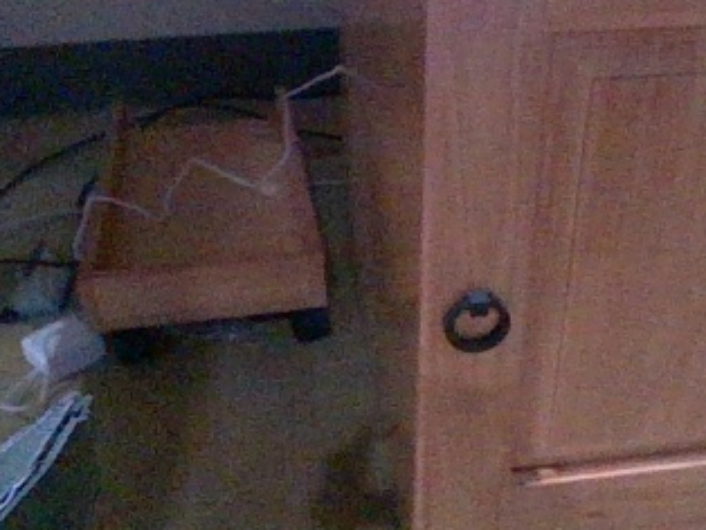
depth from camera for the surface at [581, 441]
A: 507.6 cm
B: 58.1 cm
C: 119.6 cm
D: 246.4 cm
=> B
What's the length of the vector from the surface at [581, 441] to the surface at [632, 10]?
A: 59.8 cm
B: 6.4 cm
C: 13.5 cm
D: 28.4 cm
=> D
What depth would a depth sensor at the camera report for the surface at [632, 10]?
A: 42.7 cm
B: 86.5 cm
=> A
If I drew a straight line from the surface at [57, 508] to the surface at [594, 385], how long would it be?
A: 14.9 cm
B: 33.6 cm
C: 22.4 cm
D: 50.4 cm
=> D
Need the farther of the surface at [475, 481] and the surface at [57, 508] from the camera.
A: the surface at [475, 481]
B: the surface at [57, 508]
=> A
